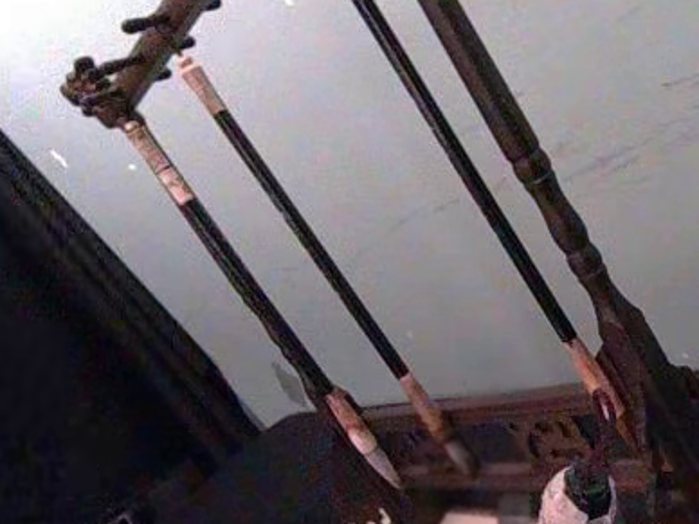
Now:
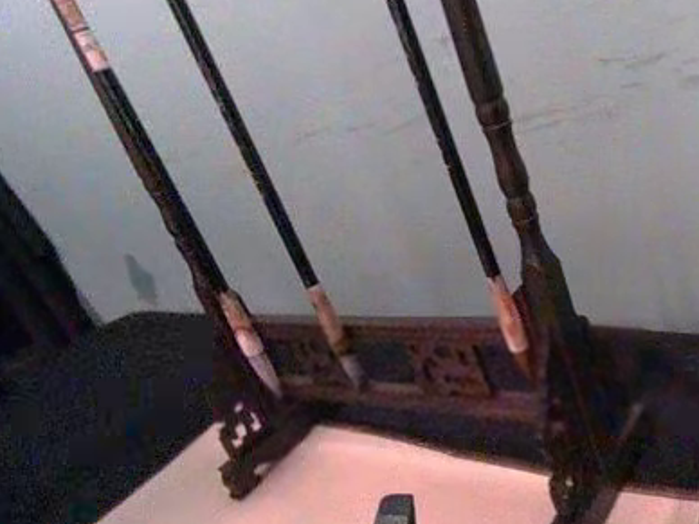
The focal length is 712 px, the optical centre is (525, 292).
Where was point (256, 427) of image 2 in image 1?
[386, 523]
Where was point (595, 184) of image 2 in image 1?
[688, 216]
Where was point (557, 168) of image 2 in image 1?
[645, 207]
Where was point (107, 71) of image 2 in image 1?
[191, 201]
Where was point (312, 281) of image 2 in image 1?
[403, 372]
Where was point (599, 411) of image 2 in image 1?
out of view
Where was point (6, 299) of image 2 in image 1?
[181, 419]
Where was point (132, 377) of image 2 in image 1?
[286, 480]
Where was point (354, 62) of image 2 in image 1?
[427, 142]
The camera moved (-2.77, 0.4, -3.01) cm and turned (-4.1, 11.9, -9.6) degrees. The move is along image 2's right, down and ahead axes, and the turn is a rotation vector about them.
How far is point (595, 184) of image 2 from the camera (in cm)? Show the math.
Match in image 1: (688, 216)
Lens distortion: small
Without the rotation = (688, 216) rotated by (4.1, -11.9, 9.6) degrees = (553, 182)
Disparity in x = 553 - 595 = -42 px
Pixels from centre = 553 - 525 = 28 px
Depth = (focal length * move right - pixels from centre * move ahead) / disparity = (712 * (-2.77) - 28 * (-3.01)) / (-42) = (-1972.24 - (-84.28)) / (-42) = -1887.96 / (-42) = 45.0 cm
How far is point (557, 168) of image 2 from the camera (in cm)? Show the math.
Match in image 1: (645, 207)
Lens distortion: small
Without the rotation = (645, 207) rotated by (4.1, -11.9, 9.6) degrees = (514, 165)
Disparity in x = 514 - 557 = -43 px
Pixels from centre = 514 - 525 = -11 px
Depth = (focal length * move right - pixels from centre * move ahead) / disparity = (712 * (-2.77) - (-11) * (-3.01)) / (-43) = (-1972.24 - 33.11) / (-43) = -2005.35 / (-43) = 46.6 cm
